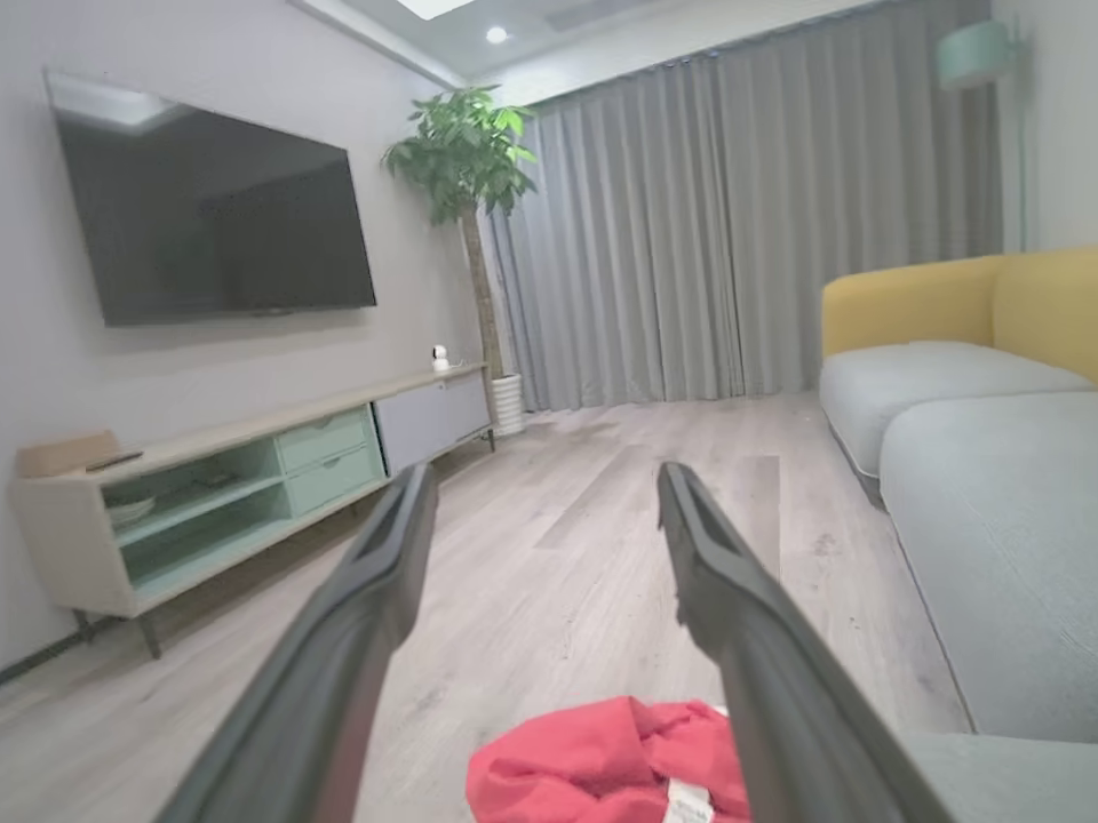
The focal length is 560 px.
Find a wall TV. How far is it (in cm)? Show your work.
Position in the image: (212, 218)
Endpoints: (204, 110), (221, 317)
Size in pixels = sqrt((221 - 204)^2 + (317 - 110)^2) = 208 px
Real size ≈ 71.7 cm
Distance from the camera = focal length * real size / size in pixels = 560 * 71.7 / 208 = 193.0 cm
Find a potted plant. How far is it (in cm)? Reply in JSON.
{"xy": [464, 148], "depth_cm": 293.7}
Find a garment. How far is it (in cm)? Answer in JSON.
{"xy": [599, 761], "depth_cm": 36.9}
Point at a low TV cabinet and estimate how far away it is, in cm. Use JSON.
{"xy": [247, 493], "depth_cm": 170.9}
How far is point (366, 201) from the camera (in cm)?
274.7
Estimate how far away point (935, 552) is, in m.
0.913
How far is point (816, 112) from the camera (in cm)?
310.3
